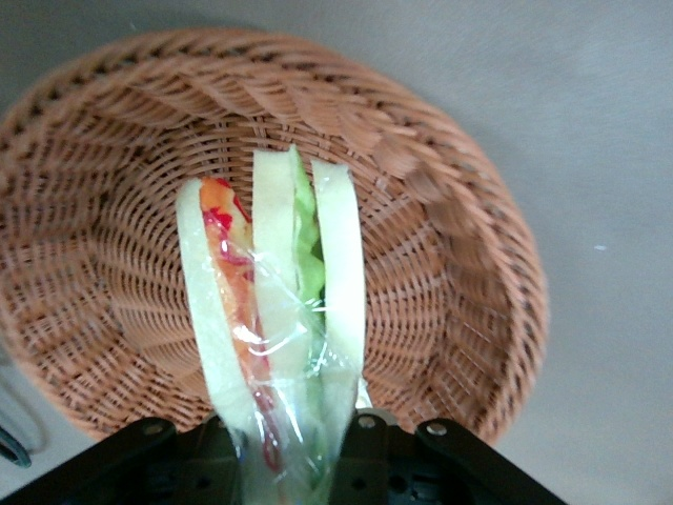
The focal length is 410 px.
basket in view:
Yes
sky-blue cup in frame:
No
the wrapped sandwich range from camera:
4.4 inches
